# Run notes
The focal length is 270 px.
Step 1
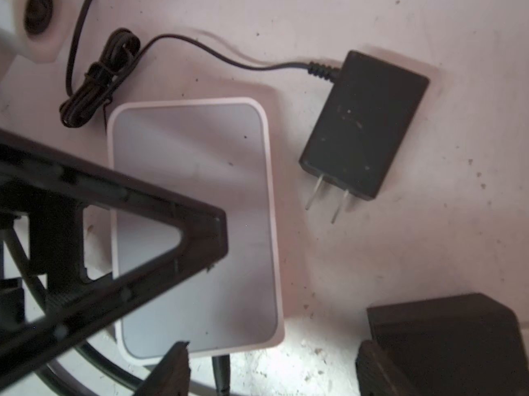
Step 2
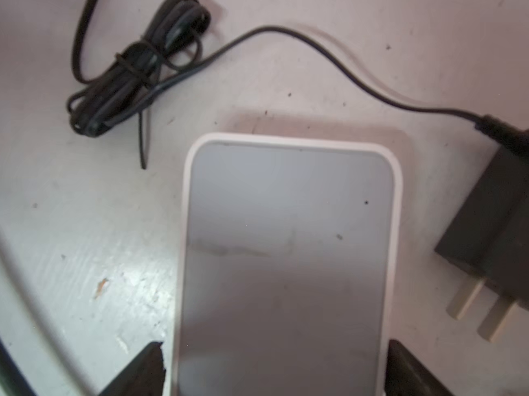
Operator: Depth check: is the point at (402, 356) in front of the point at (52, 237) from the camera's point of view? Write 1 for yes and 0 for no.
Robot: 1
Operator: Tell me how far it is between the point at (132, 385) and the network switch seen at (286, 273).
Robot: Roughly 5.1 cm.
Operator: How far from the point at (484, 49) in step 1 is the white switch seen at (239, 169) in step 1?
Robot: Roughly 12.2 cm.
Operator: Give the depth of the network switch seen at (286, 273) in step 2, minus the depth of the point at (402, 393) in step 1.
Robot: 2.0 cm.
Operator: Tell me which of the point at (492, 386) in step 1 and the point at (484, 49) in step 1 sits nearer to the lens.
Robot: The point at (492, 386) in step 1.
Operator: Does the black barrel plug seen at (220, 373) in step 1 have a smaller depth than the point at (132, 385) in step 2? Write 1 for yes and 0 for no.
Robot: 0
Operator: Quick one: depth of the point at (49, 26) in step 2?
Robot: Roughly 11.6 cm.
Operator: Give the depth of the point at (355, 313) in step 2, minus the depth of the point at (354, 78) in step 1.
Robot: -2.5 cm.
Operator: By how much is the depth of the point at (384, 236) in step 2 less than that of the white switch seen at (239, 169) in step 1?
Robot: 4.3 cm.
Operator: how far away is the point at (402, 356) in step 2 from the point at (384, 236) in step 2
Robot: Roughly 3.4 cm.
